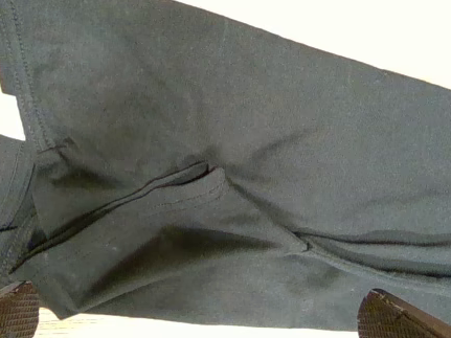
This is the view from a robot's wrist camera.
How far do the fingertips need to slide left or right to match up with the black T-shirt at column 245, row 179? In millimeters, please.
Right by 32 mm
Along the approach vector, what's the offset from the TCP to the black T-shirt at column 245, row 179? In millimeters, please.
Approx. 151 mm
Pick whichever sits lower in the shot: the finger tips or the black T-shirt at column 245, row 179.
The finger tips
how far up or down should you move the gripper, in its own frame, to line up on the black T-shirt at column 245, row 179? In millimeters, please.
Down by 35 mm
